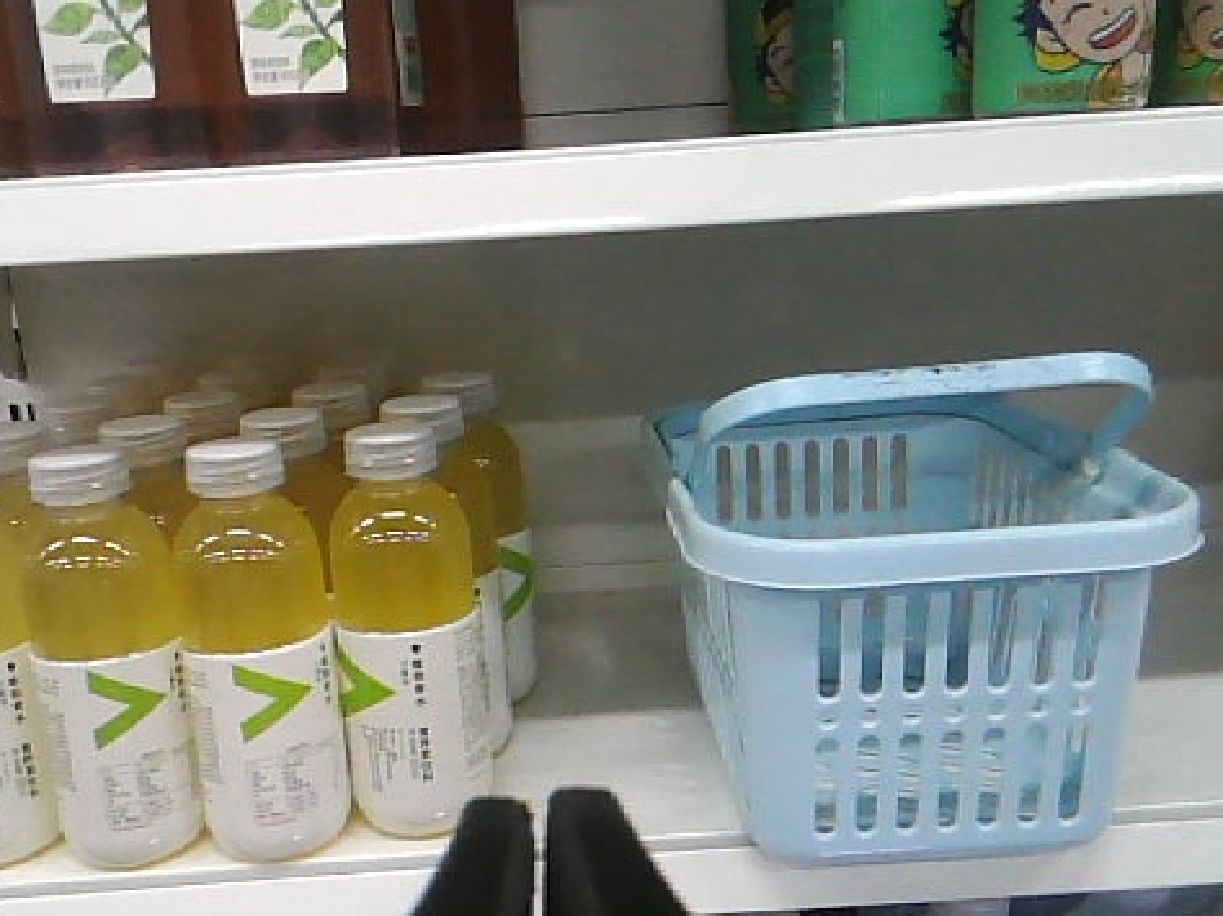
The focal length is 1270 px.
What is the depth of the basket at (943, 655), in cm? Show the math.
True size ≈ 20.3 cm
Edge pixels: (918, 370), (962, 856)
Size in pixels = √((962 − 918)² + (856 − 370)²) = 488 px
Depth = focal length × true size ÷ size in pixels = 1270 × 20.3 ÷ 488 = 52.8 cm
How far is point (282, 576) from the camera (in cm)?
53.6
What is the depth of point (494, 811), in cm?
11.3
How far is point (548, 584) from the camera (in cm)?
88.0
